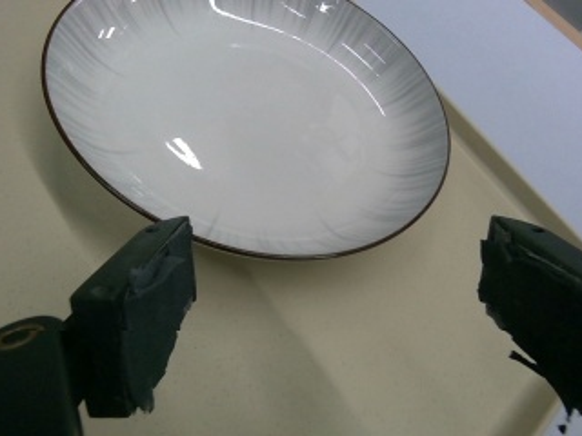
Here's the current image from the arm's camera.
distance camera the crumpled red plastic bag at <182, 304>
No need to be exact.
not in frame
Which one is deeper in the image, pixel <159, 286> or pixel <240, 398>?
pixel <240, 398>
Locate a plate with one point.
<248, 117>
